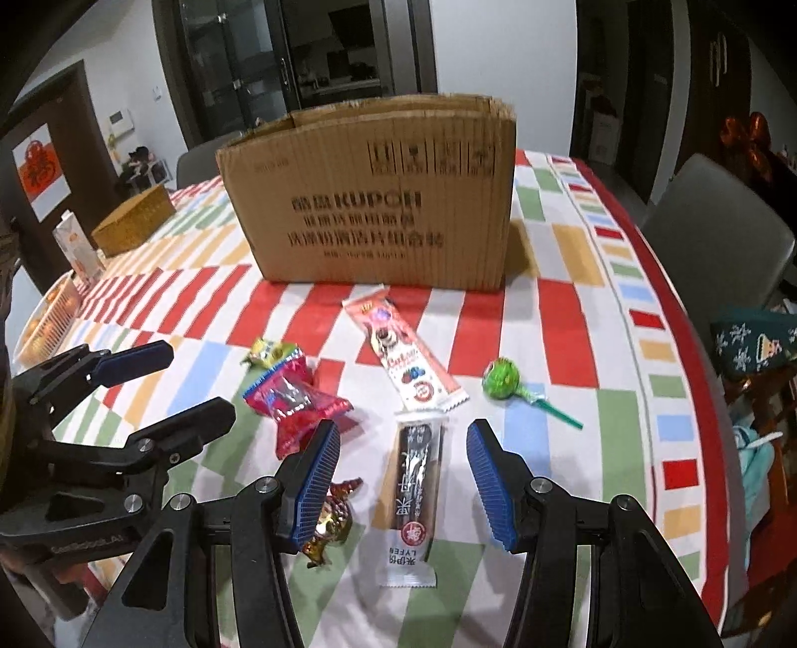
Q1. Turn this picture upside down. Is the gold-foil candy @ column 331, row 517 then on the right or left of the green lollipop?
A1. right

Q2. To have a horizontal scan of the image reach the gold-foil candy @ column 331, row 517 before the green lollipop, should it begin at the right or left edge?
A2. left

Q3. Imagine showing someone this image flipped left-to-right; which object would they see farther left, the long red-and-white bar or the small green pack @ column 269, row 351?
A3. the long red-and-white bar

Q4. If a grayscale depth render shows close things white and distant things black, which would be blacker, the long red-and-white bar or the gold-foil candy @ column 331, row 517?
A4. the long red-and-white bar

